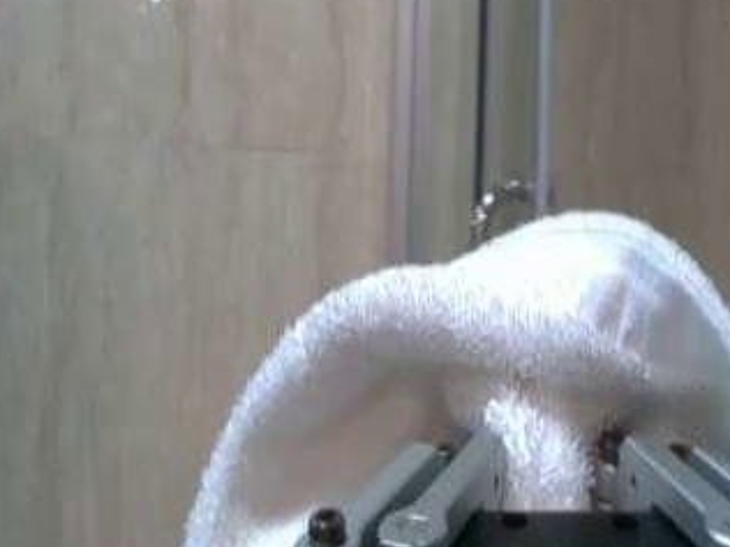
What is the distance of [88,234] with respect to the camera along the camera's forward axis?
3.324 feet

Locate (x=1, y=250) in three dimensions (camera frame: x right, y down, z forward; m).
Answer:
(-0.426, -0.025, 1.009)

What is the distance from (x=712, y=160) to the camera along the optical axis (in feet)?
3.54

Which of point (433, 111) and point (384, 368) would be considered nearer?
point (384, 368)

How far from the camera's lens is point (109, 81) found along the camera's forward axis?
100.6 centimetres

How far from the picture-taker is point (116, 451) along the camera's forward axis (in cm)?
103.0

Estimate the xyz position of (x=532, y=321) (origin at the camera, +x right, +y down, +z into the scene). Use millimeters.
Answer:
(39, 8, 172)

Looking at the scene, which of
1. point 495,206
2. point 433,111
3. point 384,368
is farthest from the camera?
point 433,111

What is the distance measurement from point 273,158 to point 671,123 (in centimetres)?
58.2

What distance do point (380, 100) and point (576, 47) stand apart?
0.969 feet

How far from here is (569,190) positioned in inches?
41.37

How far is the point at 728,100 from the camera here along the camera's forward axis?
1.08 metres

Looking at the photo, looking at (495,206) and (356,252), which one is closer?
(495,206)

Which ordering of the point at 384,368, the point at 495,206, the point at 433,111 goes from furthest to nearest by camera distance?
1. the point at 433,111
2. the point at 495,206
3. the point at 384,368

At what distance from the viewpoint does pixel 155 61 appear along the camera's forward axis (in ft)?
3.31

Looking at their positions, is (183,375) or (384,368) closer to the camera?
(384,368)

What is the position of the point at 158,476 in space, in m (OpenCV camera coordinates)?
(-0.249, 0.187, 1.034)

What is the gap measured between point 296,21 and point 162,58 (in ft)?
0.56

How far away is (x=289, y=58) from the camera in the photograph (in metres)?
1.02

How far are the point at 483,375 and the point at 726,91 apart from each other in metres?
1.06

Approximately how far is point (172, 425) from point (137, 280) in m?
0.14

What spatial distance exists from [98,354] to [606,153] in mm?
707

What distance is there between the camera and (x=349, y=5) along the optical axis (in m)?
1.02
